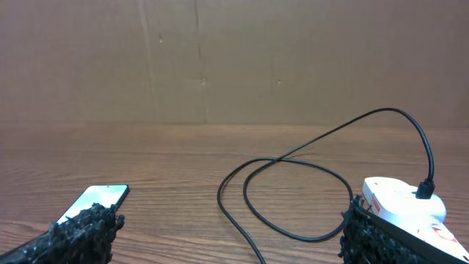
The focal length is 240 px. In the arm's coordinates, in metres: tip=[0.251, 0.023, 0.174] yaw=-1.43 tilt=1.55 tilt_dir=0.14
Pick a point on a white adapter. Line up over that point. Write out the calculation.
White adapter: at (418, 215)
Spot straight below the gripper: below the picture
Error right in the picture: about 0.203 m
Error up in the picture: about 0.130 m
Picture right, in the arm's axes = (cos(yaw), sin(yaw)) = (cos(-1.43), sin(-1.43)) = (0.140, -0.990)
Picture up, in the arm's axes = (-sin(yaw), cos(yaw)) = (0.990, 0.140)
Move = error right * picture right + error up * picture up = 0.203 * (0.140, -0.990) + 0.130 * (0.990, 0.140) = (0.157, -0.183) m
New position = tip + move = (0.251, 0.023) + (0.157, -0.183) = (0.408, -0.160) m
Distance to move = sqrt(0.157^2 + (-0.183)^2) = 0.241 m
Lined up before moving (within 0.02 m)? 0.241 >= 0.02, so no
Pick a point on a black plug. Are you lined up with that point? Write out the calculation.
Black plug: at (426, 189)
Spot straight below the gripper: below the picture
Error right in the picture: about 0.214 m
Error up in the picture: about 0.143 m
Picture right, in the arm's axes = (cos(yaw), sin(yaw)) = (cos(-1.43), sin(-1.43)) = (0.140, -0.990)
Picture up, in the arm's axes = (-sin(yaw), cos(yaw)) = (0.990, 0.140)
Move = error right * picture right + error up * picture up = 0.214 * (0.140, -0.990) + 0.143 * (0.990, 0.140) = (0.172, -0.192) m
New position = tip + move = (0.251, 0.023) + (0.172, -0.192) = (0.423, -0.169) m
Distance to move = sqrt(0.172^2 + (-0.192)^2) = 0.258 m
Lined up (within 0.02 m)? 0.258 >= 0.02, so no
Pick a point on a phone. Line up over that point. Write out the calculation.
Phone: at (108, 195)
Spot straight below the gripper: below the picture
Error right in the picture: about -0.217 m
Error up in the picture: about 0.235 m
Picture right, in the arm's axes = (cos(yaw), sin(yaw)) = (cos(-1.43), sin(-1.43)) = (0.140, -0.990)
Picture up, in the arm's axes = (-sin(yaw), cos(yaw)) = (0.990, 0.140)
Move = error right * picture right + error up * picture up = -0.217 * (0.140, -0.990) + 0.235 * (0.990, 0.140) = (0.202, 0.248) m
New position = tip + move = (0.251, 0.023) + (0.202, 0.248) = (0.453, 0.271) m
Distance to move = sqrt(0.202^2 + 0.248^2) = 0.320 m
Lined up before moving (within 0.02 m)? 0.320 >= 0.02, so no
